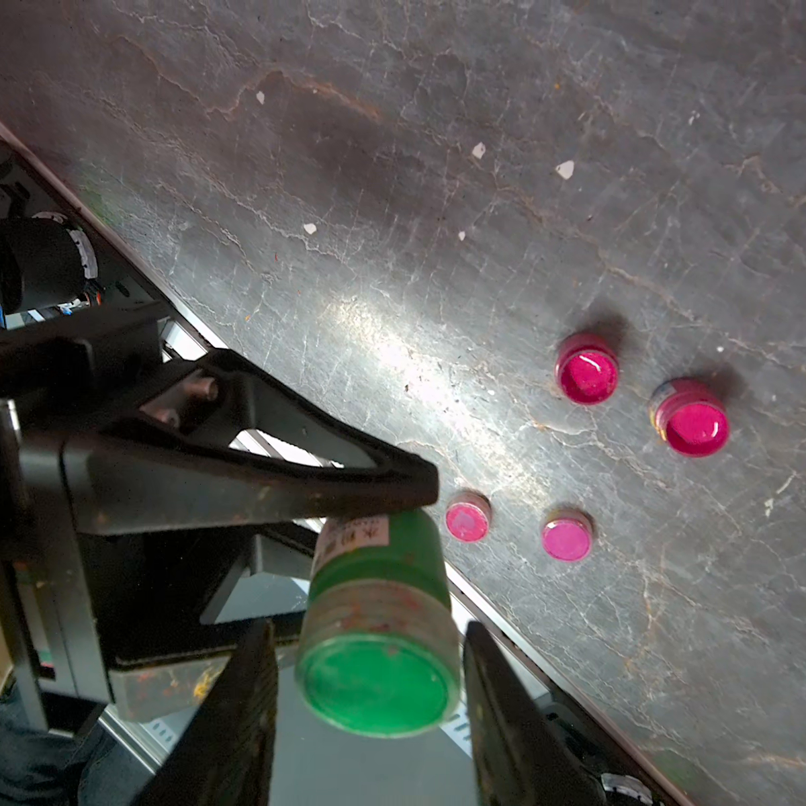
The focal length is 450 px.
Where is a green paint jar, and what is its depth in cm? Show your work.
Pixel: (377, 664)
Edge pixels: (303, 626), (453, 622)
Apparent size = sqrt((453 - 303)^2 + (626 - 622)^2) = 150 px
True size ≈ 3.1 cm
Depth = focal length * true size / apparent size = 450 * 3.1 / 150 = 9.3 cm
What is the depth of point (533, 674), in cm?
38.3
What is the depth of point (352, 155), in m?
0.282
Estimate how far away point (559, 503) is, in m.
0.310
